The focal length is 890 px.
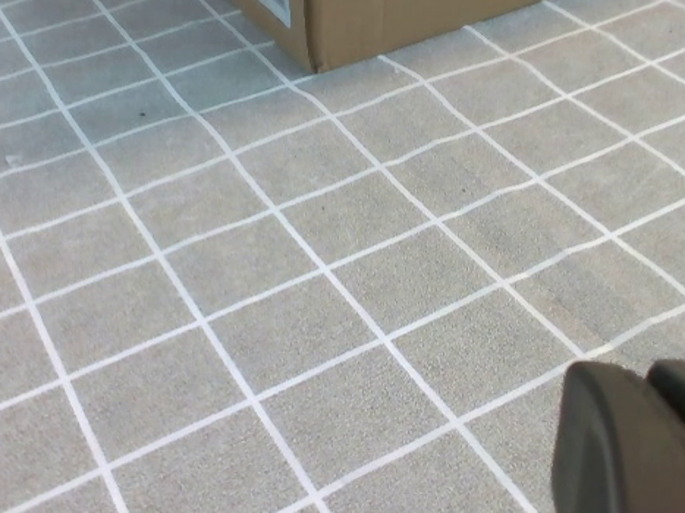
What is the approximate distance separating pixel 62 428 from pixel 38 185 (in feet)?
0.405

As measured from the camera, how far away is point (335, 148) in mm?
368

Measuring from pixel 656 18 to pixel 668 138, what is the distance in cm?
9.9

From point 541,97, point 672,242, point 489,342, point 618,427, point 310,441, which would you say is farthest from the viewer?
point 541,97

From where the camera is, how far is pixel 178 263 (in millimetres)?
320

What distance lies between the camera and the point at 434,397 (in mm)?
275

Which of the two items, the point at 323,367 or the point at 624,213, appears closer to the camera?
the point at 323,367

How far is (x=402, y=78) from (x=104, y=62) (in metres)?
0.143

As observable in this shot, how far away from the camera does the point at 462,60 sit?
16.43 inches

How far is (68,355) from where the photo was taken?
0.289 m

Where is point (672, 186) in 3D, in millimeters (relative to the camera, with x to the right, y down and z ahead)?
(124, -26, 347)

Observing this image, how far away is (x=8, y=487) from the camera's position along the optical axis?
0.253m

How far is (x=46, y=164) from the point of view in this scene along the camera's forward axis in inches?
14.29

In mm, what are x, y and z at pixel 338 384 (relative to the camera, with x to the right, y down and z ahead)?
(-1, 40, 279)

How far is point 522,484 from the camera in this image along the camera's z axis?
253 mm

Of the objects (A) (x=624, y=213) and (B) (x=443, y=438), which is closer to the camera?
(B) (x=443, y=438)

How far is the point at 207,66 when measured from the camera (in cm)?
41.8

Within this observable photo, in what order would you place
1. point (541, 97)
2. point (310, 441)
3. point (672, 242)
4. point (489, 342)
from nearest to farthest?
point (310, 441)
point (489, 342)
point (672, 242)
point (541, 97)

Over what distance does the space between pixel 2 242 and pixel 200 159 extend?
0.085 metres

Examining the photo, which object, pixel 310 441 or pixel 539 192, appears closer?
pixel 310 441

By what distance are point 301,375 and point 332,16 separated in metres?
0.185

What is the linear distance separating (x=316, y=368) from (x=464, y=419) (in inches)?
1.91

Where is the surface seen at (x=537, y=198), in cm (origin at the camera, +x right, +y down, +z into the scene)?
(7.4, -2.2, 34.3)
